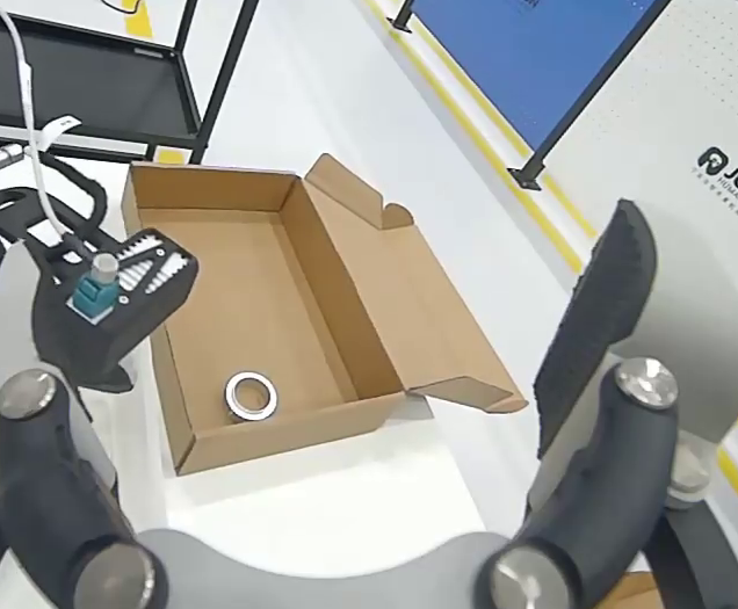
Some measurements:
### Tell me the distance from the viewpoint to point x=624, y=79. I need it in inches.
74.8 inches

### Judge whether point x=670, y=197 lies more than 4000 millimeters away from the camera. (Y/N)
N

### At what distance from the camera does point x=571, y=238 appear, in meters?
2.044 meters

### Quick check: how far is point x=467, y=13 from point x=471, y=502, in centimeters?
230.1 centimeters

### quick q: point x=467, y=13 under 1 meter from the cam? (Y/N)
N

